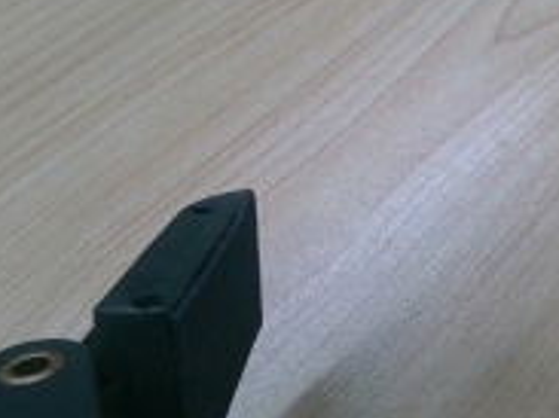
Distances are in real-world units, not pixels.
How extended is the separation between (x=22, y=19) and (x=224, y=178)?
8.1 centimetres

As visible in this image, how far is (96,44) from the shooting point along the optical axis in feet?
0.587

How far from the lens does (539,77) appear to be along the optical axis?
151 millimetres

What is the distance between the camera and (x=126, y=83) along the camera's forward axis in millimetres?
169

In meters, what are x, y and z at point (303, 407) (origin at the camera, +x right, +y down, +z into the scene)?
(0.005, 0.035, 0.117)

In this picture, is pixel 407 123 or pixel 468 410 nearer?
pixel 468 410

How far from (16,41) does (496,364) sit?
145 mm

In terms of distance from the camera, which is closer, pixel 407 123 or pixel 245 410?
pixel 245 410

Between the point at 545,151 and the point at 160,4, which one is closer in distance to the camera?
the point at 545,151

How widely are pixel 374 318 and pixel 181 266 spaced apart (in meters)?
0.054

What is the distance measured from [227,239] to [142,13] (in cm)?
11.5

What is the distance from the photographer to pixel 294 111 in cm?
15.6

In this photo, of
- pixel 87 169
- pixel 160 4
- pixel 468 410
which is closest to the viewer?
pixel 468 410

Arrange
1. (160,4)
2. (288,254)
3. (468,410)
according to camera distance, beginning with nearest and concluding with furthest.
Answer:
(468,410) → (288,254) → (160,4)

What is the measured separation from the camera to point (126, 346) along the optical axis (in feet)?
0.236

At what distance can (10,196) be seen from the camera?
15.4 centimetres

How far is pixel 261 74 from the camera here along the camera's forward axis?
16.4 centimetres

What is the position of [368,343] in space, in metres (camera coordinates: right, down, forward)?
(0.017, 0.025, 0.122)

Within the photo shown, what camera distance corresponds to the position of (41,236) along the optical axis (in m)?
0.147

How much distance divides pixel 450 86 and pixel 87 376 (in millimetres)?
114

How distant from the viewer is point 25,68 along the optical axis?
177 millimetres

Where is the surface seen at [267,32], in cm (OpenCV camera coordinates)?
(-0.3, -4.6, 17.3)

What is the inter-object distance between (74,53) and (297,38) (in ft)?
0.186
